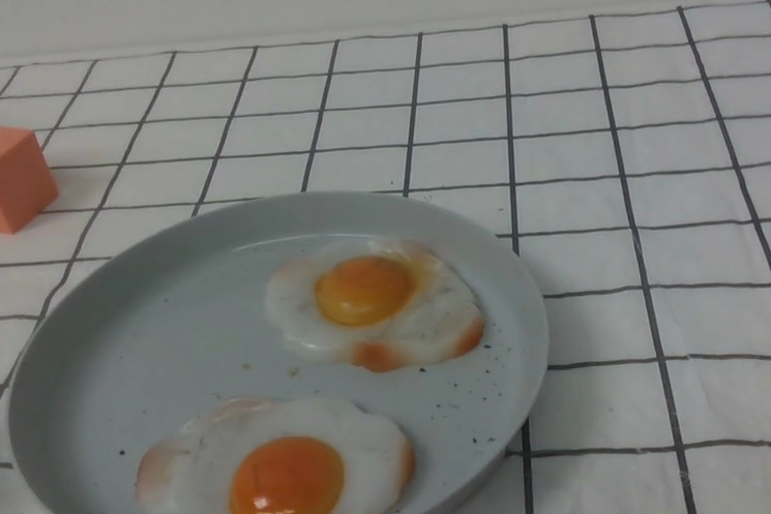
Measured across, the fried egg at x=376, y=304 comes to 8.1cm.
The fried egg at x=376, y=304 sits 35.1cm from the camera.
